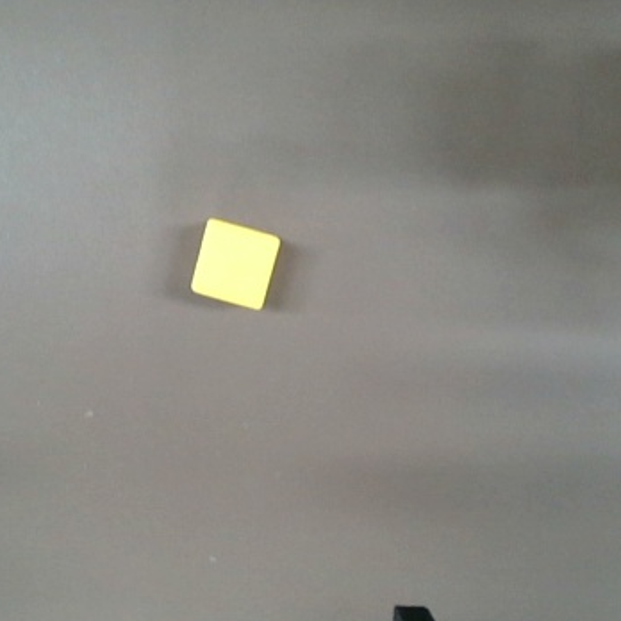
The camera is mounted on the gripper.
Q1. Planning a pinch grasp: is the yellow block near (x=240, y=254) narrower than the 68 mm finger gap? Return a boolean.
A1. True

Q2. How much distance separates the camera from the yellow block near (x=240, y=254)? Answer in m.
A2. 0.459 m.

